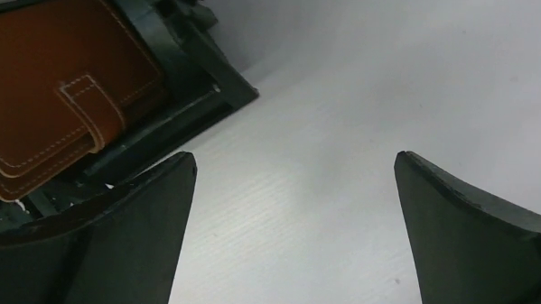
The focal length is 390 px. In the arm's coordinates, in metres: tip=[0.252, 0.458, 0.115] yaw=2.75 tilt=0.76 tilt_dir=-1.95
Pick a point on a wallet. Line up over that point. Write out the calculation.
Wallet: at (40, 77)
Going straight down, the gripper lands at: (297, 120)
Gap right in the image ≈ -0.125 m
Gap up in the image ≈ 0.031 m
Image right, in the arm's axes = (cos(yaw), sin(yaw)) = (cos(2.75), sin(2.75)) = (-0.924, 0.382)
Image up, in the arm's axes = (-sin(yaw), cos(yaw)) = (-0.382, -0.924)
Move = gap right × image right + gap up × image up = -0.125 × (-0.924, 0.382) + 0.031 × (-0.382, -0.924) = (0.104, -0.076) m
New position = tip + move = (0.252, 0.458) + (0.104, -0.076) = (0.356, 0.382) m
Distance to move = √(0.104² + (-0.076)²) = 0.129 m
Lined up to begin with (within 0.02 m)? 0.129 ≥ 0.02, so no
